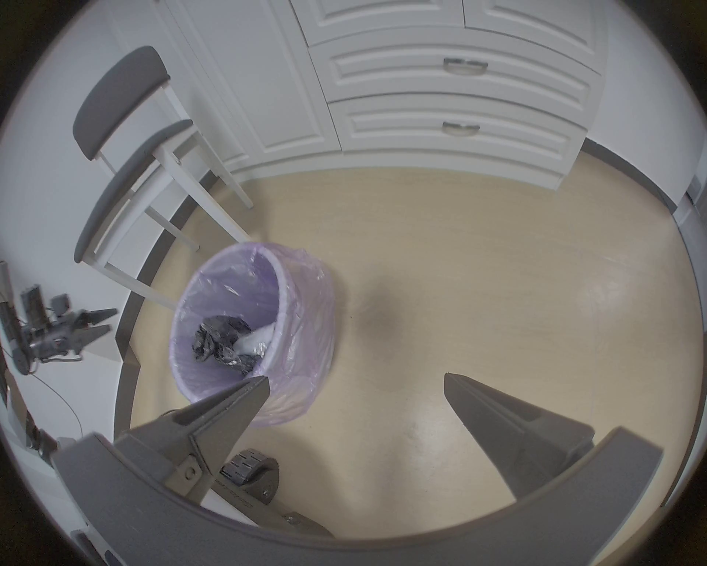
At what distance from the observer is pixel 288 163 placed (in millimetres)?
725

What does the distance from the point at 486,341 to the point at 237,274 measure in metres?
0.484

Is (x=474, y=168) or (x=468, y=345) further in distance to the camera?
(x=474, y=168)

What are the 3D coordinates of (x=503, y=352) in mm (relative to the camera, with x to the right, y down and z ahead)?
(307, 140, 314)

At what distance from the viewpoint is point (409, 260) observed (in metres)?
0.455

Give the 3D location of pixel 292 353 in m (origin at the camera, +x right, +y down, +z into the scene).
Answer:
(-0.065, 0.074, 0.192)

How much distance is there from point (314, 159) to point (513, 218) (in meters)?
0.734

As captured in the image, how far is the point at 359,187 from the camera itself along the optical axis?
61.8 cm

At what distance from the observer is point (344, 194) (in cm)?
62.0

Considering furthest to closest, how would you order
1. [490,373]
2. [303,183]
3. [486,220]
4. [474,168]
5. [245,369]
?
[303,183], [474,168], [486,220], [490,373], [245,369]

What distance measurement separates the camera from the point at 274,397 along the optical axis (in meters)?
0.192

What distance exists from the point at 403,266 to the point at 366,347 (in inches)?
8.13

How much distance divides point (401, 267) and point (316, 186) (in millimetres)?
481

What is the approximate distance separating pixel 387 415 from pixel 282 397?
22.8 cm

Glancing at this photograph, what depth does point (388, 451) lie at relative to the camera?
0.951 ft

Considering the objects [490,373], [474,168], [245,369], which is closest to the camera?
[245,369]

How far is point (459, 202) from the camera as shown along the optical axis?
49.5cm

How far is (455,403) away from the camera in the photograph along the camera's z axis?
7.9 cm

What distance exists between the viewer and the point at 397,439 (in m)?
0.298

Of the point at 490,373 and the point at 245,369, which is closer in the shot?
the point at 245,369

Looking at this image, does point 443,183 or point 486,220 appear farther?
point 443,183

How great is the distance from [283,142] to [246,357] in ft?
2.510

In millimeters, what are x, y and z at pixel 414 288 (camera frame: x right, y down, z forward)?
(139, 11, 422)
